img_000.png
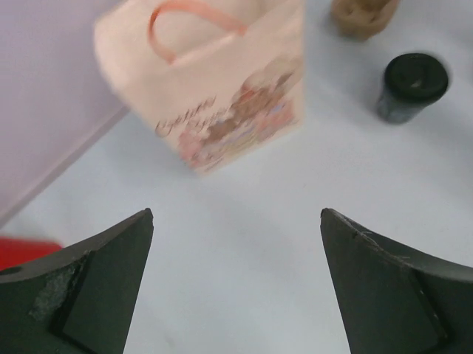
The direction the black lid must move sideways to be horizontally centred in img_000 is left.
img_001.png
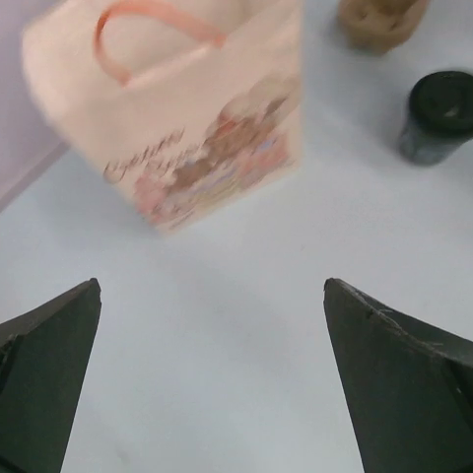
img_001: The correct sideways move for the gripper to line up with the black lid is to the right.
